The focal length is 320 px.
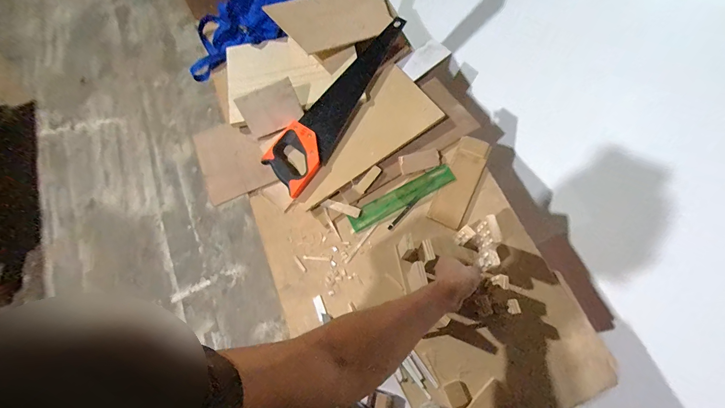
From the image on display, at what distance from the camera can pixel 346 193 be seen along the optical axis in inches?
27.77

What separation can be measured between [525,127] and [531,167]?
12.8cm

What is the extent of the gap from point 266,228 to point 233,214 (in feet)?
2.925

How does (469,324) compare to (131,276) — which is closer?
(469,324)

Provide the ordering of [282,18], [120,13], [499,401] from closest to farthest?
[499,401] → [282,18] → [120,13]

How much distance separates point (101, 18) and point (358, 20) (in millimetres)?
1323

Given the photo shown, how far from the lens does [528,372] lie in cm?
59.3

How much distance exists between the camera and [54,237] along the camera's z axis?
146.0 centimetres

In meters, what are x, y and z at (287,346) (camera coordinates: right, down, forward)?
(-0.073, 0.138, 0.315)

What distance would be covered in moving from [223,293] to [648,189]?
1523 mm

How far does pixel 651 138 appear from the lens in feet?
2.701

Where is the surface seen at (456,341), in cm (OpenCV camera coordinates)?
(18.0, 26.2, 62.2)

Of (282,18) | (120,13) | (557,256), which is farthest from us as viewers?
(120,13)

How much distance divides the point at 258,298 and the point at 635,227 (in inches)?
53.65

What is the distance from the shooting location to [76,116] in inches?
62.99

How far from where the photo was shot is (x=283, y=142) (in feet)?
2.336

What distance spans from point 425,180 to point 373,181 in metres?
0.118

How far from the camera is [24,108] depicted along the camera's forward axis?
1.475 meters

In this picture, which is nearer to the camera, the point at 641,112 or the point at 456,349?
the point at 456,349

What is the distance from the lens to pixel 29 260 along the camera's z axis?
56.24 inches

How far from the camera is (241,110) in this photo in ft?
2.350

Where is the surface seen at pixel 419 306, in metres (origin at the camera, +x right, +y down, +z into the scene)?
(0.076, 0.135, 0.430)
